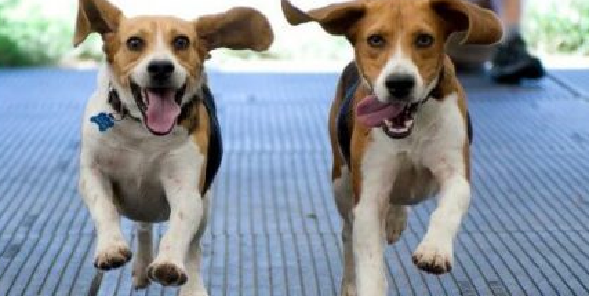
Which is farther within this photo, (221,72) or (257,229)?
(221,72)

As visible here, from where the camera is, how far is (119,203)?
449 cm

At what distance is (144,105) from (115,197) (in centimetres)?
36

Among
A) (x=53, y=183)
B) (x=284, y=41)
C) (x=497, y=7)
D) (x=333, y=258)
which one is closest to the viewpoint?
(x=333, y=258)

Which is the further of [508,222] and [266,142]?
[266,142]

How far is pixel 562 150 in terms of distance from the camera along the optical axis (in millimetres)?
7245

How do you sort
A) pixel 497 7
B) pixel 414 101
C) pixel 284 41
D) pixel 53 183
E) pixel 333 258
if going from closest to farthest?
pixel 414 101 → pixel 333 258 → pixel 53 183 → pixel 497 7 → pixel 284 41

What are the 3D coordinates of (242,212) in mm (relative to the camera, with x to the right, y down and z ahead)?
(-192, 238, 5955)

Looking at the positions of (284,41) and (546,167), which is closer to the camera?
(546,167)

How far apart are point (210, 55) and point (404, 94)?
78 cm

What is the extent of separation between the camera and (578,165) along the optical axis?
6842 millimetres

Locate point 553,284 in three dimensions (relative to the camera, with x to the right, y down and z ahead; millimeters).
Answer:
(757, 398, 4746)

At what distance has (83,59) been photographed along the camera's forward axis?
11254 millimetres

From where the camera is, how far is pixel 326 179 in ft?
21.7

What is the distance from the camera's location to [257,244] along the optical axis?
17.7 ft

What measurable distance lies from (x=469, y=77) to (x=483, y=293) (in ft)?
17.1

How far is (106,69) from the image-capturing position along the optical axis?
4387 millimetres

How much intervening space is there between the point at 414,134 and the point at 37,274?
141 cm

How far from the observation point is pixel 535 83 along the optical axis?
31.3 ft

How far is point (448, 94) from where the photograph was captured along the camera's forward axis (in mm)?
4182

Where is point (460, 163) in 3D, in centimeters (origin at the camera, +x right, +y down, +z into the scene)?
(42, 4, 417)

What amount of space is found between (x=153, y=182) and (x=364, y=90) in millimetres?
629

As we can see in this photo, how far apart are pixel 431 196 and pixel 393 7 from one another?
0.55 metres
